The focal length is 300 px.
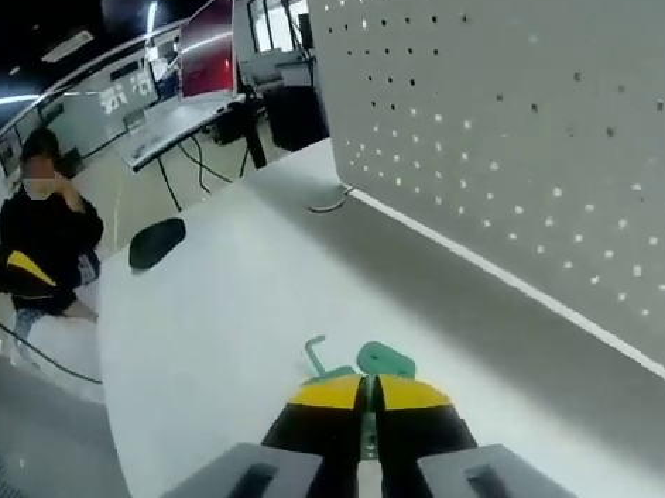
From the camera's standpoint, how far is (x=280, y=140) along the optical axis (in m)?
2.529

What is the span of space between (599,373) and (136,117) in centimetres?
682.1

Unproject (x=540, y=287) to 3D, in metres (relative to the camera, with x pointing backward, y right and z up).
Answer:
(-0.202, 0.169, -0.034)

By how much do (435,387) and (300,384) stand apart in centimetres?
9.9

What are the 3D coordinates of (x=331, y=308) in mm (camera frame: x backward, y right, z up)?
(-256, -2, -51)

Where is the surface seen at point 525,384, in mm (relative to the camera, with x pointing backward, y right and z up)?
(-164, 133, -99)

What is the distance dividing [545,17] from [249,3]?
676.8 cm

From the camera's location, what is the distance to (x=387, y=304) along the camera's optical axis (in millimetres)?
248

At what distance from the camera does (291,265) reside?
30.6cm

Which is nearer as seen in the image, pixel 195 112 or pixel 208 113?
pixel 208 113

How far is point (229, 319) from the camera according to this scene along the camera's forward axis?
0.877ft

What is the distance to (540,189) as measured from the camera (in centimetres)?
16.4

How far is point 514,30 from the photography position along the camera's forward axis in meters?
0.115

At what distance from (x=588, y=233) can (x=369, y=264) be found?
19.6 centimetres

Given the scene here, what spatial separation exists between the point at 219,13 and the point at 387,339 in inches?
26.05

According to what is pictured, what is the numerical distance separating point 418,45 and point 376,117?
93 mm

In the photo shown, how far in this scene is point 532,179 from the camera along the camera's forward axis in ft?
0.541

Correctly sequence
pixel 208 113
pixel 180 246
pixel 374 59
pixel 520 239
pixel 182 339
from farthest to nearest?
pixel 208 113, pixel 180 246, pixel 182 339, pixel 374 59, pixel 520 239

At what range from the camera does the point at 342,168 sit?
1.213 feet

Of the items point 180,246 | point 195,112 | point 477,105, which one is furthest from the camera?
point 195,112

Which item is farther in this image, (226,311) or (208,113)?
(208,113)

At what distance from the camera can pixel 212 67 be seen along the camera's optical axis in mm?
533

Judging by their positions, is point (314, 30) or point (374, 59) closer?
point (374, 59)
